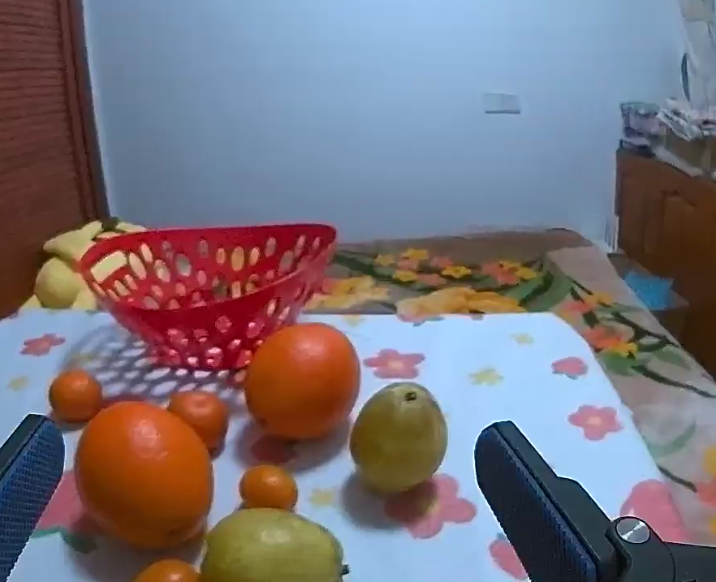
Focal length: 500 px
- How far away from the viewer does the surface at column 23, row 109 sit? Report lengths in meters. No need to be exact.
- 0.98 m
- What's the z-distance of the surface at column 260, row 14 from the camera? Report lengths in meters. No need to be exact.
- 1.95 m
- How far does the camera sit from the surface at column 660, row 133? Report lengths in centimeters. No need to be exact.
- 172 cm
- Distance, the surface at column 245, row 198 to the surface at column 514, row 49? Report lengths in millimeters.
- 1444 mm
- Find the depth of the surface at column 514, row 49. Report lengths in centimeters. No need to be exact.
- 198 cm
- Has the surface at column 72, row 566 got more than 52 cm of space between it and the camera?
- No
